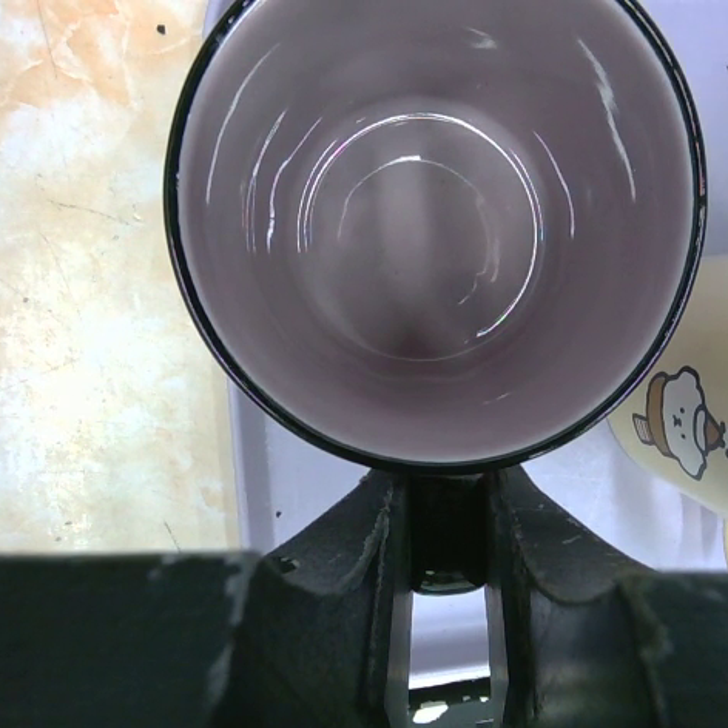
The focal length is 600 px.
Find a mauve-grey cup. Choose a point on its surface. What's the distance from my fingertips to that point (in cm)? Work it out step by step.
Where the fingertips would meet: pixel (451, 448), depth ≈ 14.9 cm
Mauve-grey cup: pixel (434, 204), depth ≈ 15.4 cm
Ahead = object depth - fingertip depth = 15.4 - 14.9 = 0.5 cm
Right of the fingertips ≈ -0.4 cm
Down from the fingertips ≈ -6.2 cm
Total distance = sqrt(ahead^2 + right^2 + down^2) = sqrt(0.5^2 + (-0.4)^2 + (-6.2)^2) = 6.2 cm
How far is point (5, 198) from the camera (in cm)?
16.4
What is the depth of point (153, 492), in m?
0.181
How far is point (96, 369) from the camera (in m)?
0.174
